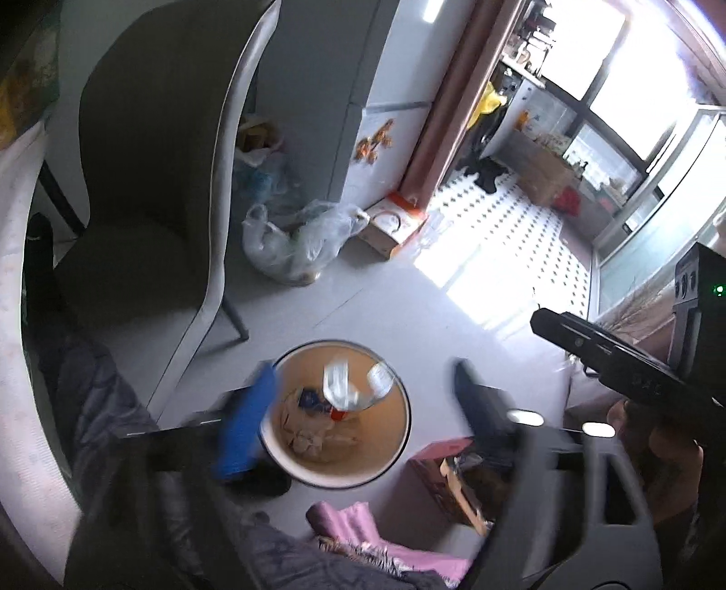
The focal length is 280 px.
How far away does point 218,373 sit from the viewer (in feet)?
2.392

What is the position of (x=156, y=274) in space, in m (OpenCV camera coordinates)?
(-0.366, -0.028, 0.394)

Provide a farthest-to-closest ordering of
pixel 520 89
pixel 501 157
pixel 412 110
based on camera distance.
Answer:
pixel 501 157, pixel 520 89, pixel 412 110

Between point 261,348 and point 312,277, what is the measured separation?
30.8 centimetres

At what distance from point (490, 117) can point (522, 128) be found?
4.066ft

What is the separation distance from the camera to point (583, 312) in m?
1.370

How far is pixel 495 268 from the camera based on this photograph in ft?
4.312

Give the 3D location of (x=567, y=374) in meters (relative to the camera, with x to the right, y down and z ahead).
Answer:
(1.017, 0.417, 1.068)

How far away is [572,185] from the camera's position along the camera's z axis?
1846 millimetres

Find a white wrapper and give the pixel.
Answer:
(349, 386)

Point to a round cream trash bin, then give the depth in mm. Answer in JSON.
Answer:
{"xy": [394, 454], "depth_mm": 374}

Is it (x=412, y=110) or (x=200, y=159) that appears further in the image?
(x=412, y=110)

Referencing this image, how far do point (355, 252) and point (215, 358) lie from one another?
0.671m

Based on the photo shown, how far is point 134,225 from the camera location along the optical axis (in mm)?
429

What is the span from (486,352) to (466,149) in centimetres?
118.2

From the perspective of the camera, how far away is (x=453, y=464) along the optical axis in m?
0.545

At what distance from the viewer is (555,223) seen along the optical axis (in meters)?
1.888

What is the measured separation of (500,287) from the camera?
124.4cm

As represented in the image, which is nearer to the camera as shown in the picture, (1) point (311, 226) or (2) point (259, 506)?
(2) point (259, 506)
